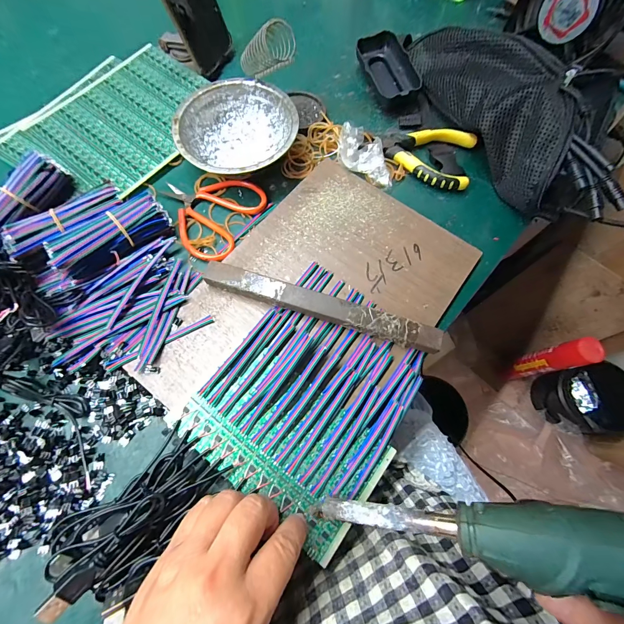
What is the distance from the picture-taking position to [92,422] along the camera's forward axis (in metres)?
0.25

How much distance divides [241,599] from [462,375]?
99.0 centimetres

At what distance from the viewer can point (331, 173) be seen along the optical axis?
338 millimetres

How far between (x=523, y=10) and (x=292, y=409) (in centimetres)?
55.9

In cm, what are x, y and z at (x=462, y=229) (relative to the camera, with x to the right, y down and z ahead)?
(16.3, -8.9, 32.7)

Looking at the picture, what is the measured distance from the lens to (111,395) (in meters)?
0.26

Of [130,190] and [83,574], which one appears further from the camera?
[130,190]

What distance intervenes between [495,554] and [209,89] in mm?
462

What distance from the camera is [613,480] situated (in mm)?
895

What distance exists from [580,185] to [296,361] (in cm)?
29.8

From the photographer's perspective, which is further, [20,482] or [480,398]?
[480,398]

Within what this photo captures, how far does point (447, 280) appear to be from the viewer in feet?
0.98

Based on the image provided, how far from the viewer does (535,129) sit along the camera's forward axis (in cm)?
29.2

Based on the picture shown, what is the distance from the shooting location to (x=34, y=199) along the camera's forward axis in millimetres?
297

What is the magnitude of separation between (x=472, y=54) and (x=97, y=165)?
43.0cm

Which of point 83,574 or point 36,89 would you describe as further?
point 36,89

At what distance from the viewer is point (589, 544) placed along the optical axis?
0.15m

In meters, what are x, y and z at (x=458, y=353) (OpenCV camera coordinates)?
(0.497, 0.141, 1.026)

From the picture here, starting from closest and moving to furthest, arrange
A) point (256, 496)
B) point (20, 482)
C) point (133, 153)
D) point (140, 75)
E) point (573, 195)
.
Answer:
1. point (256, 496)
2. point (20, 482)
3. point (573, 195)
4. point (133, 153)
5. point (140, 75)

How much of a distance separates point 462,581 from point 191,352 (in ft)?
0.87

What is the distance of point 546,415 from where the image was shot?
0.92m

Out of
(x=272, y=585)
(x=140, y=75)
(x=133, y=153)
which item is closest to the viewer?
(x=272, y=585)

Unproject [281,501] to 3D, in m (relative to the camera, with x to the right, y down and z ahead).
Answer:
(-0.023, 0.145, 0.231)
